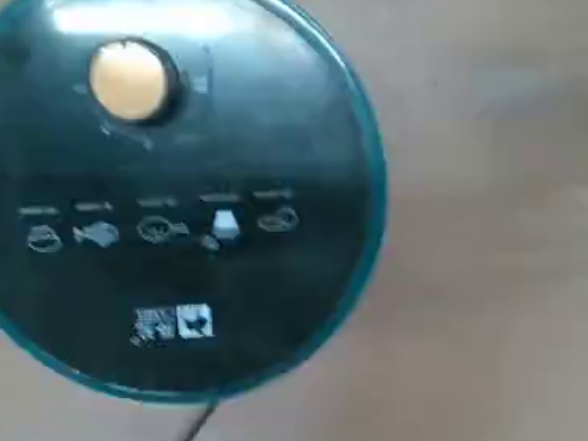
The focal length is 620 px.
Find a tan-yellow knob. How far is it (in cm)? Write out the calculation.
Position in the image: (130, 76)
Edge pixels: (91, 67), (169, 93)
Apparent size = √((169 − 91)² + (93 − 67)²) = 82 px
Physical size ≈ 3.4 cm
Distance = focal length × physical size / apparent size = 620 × 3.4 / 82 = 25.7 cm
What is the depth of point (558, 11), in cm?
50.2
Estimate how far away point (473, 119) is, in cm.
52.7
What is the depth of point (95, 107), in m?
0.272
